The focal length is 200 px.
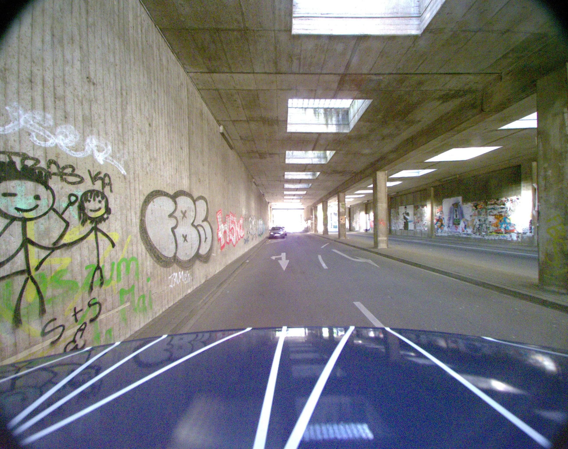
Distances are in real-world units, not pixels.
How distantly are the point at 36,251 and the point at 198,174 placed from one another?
3.72m

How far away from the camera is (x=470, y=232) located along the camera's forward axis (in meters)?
14.3

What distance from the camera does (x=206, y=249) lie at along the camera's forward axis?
5.47 metres

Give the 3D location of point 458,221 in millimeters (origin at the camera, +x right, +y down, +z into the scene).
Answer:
(13225, -411, 15199)

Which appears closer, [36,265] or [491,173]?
[36,265]

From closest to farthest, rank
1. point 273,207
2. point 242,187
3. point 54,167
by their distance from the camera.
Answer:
1. point 54,167
2. point 242,187
3. point 273,207

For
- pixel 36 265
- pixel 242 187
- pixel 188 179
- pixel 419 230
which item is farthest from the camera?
pixel 419 230

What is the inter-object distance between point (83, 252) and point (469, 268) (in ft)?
29.9

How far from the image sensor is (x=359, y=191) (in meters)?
22.4

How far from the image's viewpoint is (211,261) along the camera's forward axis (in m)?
5.87

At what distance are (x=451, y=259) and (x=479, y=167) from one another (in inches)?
330

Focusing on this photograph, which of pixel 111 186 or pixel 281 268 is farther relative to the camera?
pixel 281 268

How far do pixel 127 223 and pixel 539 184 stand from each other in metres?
7.17

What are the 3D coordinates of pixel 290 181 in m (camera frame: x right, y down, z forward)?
(0.41, -3.44, 15.33)

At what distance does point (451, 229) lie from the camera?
51.9 ft

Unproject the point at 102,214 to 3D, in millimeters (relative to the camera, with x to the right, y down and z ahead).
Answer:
(-2169, -141, 2364)

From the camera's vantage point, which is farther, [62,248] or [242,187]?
[242,187]

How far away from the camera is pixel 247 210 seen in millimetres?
12019

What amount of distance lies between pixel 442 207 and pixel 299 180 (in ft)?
40.5

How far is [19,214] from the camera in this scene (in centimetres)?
162

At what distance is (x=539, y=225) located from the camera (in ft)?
12.6

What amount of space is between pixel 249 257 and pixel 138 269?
7.26 metres

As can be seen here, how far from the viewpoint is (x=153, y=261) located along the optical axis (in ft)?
10.7
